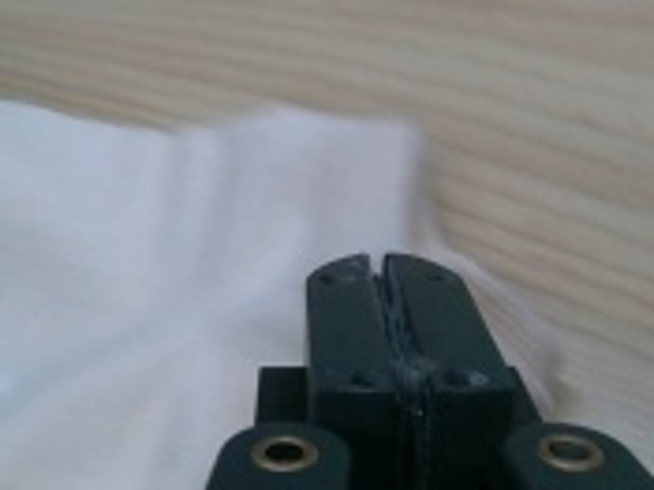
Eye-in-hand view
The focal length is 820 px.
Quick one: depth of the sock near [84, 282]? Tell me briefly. Along the camera's viewing axis, the sock near [84, 282] is 150 mm out.
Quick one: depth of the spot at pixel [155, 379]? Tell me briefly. Along the camera's viewing axis, the spot at pixel [155, 379] is 123 mm out.
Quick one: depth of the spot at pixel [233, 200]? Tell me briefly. Along the camera's viewing axis, the spot at pixel [233, 200] is 142 mm out.
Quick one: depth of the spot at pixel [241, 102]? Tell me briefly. Along the camera's viewing axis, the spot at pixel [241, 102] is 184 mm out.
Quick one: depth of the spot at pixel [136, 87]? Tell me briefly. Along the camera's viewing axis, the spot at pixel [136, 87] is 200 mm out.
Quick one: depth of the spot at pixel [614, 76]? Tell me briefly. Along the camera's viewing axis, the spot at pixel [614, 76] is 153 mm out.
